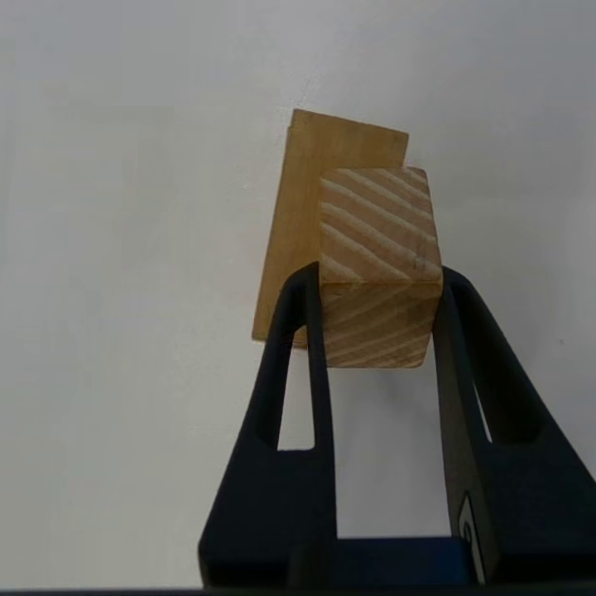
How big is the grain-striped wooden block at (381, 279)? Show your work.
Actual span ≈ 5.0 cm
Endpoints: (381, 168), (381, 367)
Span in pixels = 367 - 168 = 199 px
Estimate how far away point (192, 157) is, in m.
0.170
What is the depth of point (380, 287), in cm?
11.5
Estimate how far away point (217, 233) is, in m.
0.173
